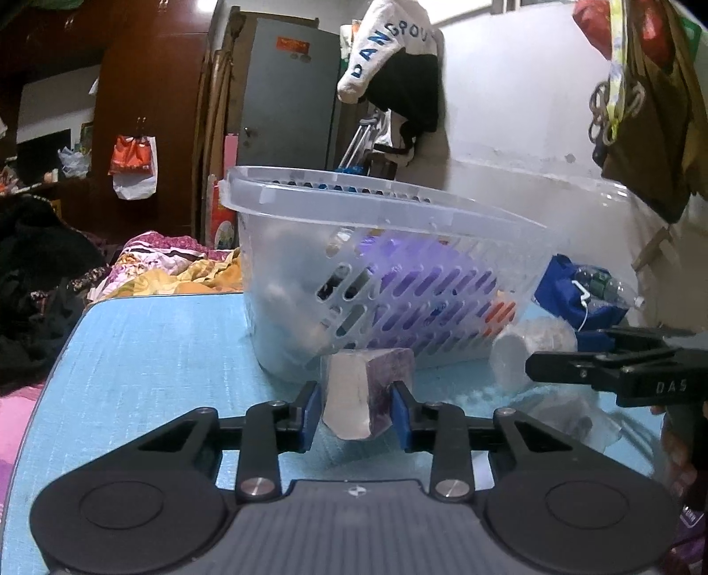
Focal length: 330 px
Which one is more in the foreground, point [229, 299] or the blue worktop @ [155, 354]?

The blue worktop @ [155, 354]

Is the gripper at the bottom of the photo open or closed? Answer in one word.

Open

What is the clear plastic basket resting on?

The blue tabletop

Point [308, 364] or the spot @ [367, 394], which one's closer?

The spot @ [367, 394]

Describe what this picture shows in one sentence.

A black gripper reaches towards a small pale object on a blue table, with a clear plastic basket behind it, another black gripper at the right, and a cluttered room with hanging bags and piled cloth in the background.

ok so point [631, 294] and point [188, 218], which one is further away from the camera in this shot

Point [188, 218]

